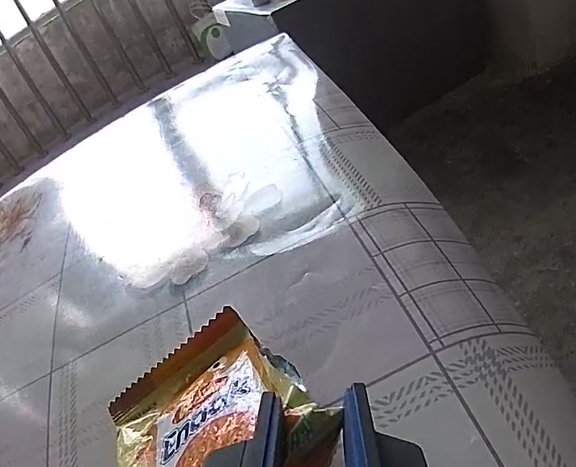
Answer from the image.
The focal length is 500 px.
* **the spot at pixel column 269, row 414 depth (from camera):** 0.10 meters
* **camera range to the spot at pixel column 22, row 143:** 2.20 meters
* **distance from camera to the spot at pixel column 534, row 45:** 1.15 meters
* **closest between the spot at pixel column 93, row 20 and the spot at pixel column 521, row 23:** The spot at pixel column 521, row 23
